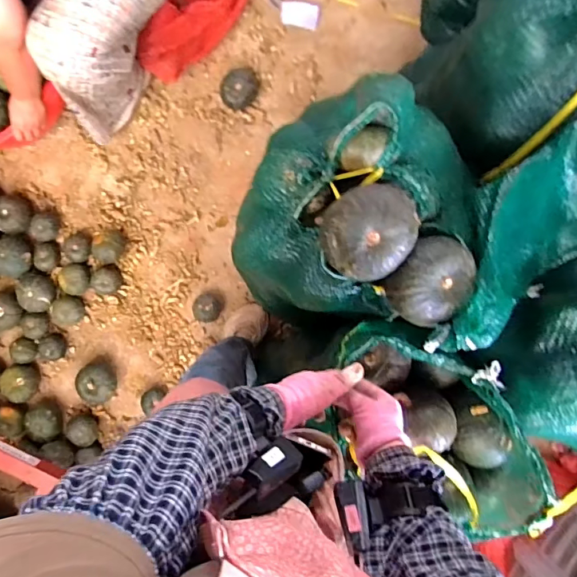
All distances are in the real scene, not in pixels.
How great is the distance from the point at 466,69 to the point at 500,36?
2.68 inches

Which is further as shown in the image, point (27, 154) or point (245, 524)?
point (27, 154)

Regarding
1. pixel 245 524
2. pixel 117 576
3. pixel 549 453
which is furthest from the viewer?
pixel 549 453

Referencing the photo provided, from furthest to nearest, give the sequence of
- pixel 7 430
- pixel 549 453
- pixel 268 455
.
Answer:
pixel 549 453 > pixel 7 430 > pixel 268 455

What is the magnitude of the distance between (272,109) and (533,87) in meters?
0.661

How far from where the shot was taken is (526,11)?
0.640 metres

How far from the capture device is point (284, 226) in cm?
64.2

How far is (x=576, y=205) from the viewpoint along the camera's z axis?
691 millimetres

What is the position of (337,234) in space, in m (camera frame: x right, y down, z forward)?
(0.050, -0.064, 0.563)

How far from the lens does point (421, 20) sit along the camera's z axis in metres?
1.135

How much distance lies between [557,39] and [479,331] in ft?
1.239

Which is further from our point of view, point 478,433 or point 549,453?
point 549,453

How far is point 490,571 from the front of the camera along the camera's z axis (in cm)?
39.0

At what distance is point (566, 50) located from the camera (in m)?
0.647

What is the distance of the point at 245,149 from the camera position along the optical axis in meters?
1.177

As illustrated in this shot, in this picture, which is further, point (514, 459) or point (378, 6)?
point (378, 6)

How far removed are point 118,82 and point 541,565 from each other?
56.42 inches

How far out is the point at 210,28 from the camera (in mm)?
1076

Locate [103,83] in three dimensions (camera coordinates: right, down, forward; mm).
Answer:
(-375, -405, 844)

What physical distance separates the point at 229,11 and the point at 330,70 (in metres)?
0.281

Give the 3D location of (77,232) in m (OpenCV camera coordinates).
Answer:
(-0.598, -0.155, 1.155)

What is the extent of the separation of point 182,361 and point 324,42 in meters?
0.887

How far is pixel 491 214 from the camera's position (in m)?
0.629
